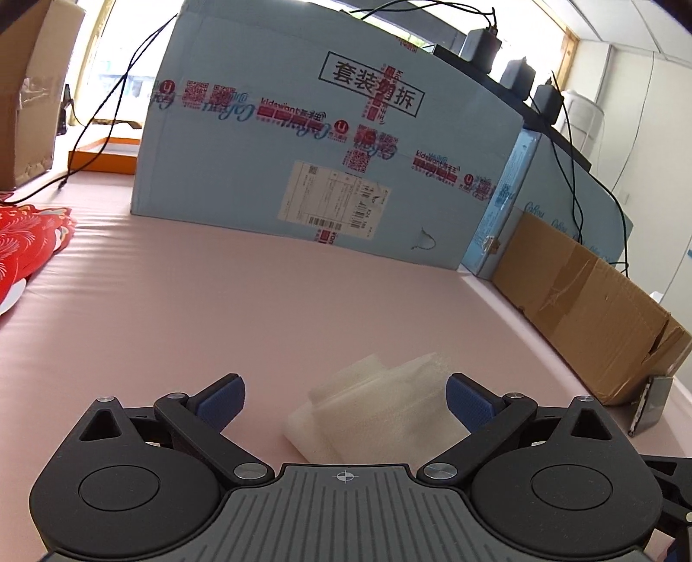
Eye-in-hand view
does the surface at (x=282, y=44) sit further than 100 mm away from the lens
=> Yes
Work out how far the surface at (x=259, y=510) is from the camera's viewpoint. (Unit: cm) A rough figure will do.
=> It's 5 cm away.
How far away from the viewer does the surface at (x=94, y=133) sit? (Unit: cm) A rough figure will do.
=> I'd say 54 cm.
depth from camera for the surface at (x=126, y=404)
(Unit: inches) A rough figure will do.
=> The depth is 5 in.
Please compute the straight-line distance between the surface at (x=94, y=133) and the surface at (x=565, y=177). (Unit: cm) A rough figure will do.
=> Around 103 cm, point to point.
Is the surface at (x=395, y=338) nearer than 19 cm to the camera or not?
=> No
